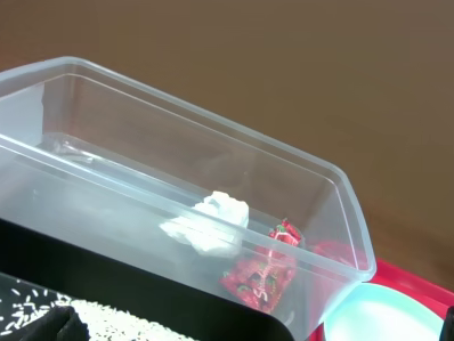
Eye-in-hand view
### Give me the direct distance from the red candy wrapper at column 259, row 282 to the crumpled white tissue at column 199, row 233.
Approximately 5.9cm

